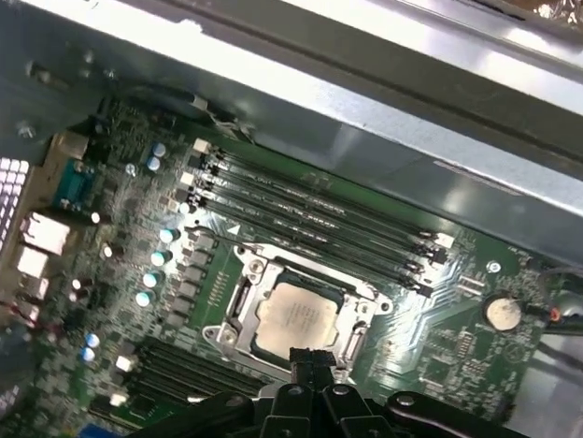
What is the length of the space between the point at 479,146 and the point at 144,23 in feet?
0.25

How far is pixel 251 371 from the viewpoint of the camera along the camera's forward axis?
229 mm

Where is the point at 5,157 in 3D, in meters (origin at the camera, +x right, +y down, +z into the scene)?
(-0.140, -0.030, 0.178)

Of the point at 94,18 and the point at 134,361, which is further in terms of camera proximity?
the point at 134,361

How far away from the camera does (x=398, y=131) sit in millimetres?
78

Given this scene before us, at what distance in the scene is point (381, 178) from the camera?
0.19 m

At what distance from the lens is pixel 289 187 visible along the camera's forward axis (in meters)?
0.23

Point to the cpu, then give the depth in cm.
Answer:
(294, 320), 22.2 cm

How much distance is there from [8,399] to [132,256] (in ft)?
0.36

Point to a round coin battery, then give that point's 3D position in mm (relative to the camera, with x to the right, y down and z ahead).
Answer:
[502, 313], at (127, 57, 220)

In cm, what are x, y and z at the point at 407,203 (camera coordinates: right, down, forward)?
(6.7, -0.9, 21.4)

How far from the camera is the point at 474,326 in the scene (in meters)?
0.23

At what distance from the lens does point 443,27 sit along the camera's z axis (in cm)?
24.7

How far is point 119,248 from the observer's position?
0.747ft

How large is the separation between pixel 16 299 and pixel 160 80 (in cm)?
16.3

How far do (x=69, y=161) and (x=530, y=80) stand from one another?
0.30 meters

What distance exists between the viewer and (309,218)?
0.23 metres

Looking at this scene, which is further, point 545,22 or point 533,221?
point 545,22

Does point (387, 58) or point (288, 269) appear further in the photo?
point (288, 269)
